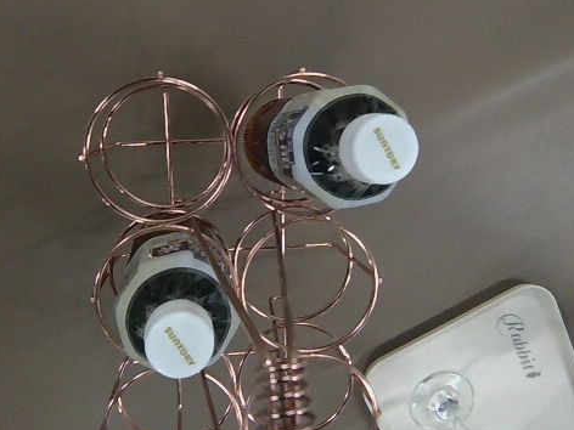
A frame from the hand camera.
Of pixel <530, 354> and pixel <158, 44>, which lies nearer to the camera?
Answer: pixel <158, 44>
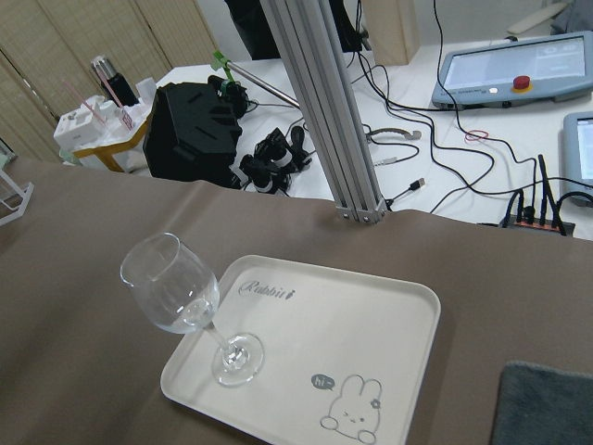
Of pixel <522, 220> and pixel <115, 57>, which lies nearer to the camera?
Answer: pixel <522, 220>
